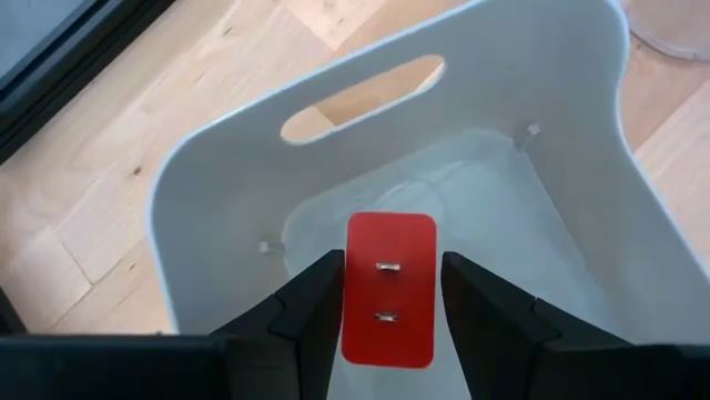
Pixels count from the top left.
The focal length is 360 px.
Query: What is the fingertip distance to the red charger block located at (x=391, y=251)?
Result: 0.007m
